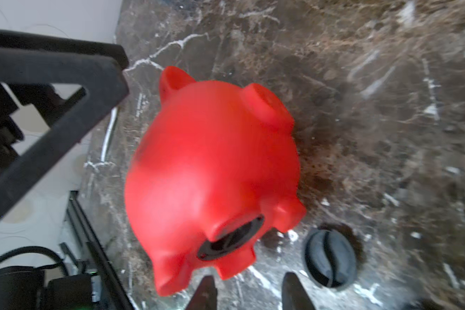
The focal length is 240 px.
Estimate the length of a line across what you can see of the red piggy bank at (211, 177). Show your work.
True size ≈ 11.9 cm
Opposite edges: (199, 81), (224, 279)
Size in pixels = √((224 - 199)² + (279 - 81)²) = 200 px
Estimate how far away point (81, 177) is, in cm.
59.9
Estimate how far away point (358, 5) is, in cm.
16.5
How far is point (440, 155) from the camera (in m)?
0.12
